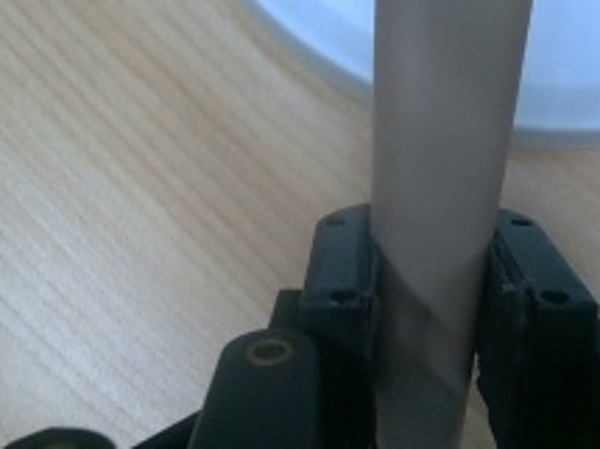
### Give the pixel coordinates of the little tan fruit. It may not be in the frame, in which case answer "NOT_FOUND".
NOT_FOUND

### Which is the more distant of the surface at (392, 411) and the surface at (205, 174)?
The surface at (205, 174)

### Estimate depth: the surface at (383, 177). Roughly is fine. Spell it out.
Eight centimetres

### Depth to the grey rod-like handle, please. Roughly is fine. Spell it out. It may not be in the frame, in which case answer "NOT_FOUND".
Seven centimetres

